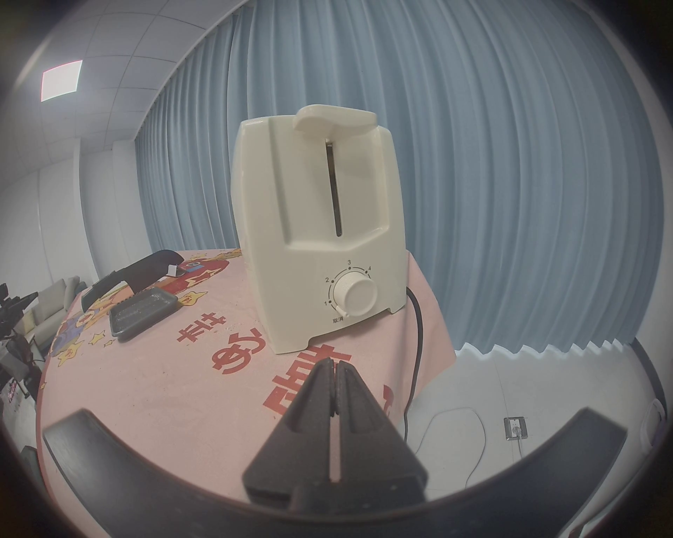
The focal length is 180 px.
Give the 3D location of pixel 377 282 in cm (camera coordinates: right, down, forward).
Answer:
(3.2, 1.1, 14.0)

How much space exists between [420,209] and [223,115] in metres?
1.476

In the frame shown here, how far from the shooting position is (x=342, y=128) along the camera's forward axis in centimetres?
9.9

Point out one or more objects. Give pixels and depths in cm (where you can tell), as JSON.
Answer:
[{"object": "round dial", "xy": [348, 291], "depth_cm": 11.9}, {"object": "dark cord", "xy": [419, 351]}, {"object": "lever", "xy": [335, 120], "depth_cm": 9.4}]

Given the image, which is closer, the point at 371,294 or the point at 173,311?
the point at 371,294

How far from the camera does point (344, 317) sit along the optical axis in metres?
0.123

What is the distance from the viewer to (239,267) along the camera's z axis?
347mm

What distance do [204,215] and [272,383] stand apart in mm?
1785

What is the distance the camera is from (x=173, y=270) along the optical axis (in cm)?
34.9

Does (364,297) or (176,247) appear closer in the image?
(364,297)

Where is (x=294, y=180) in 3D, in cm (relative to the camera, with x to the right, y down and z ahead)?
(-2.5, -5.3, 10.2)

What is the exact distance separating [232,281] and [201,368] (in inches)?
7.43

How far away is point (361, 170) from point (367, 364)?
13.1 centimetres

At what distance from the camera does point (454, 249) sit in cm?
80.1

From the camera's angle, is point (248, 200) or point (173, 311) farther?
point (173, 311)

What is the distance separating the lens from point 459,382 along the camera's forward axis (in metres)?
0.737

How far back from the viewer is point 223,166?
108.7cm

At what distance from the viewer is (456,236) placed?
777 millimetres
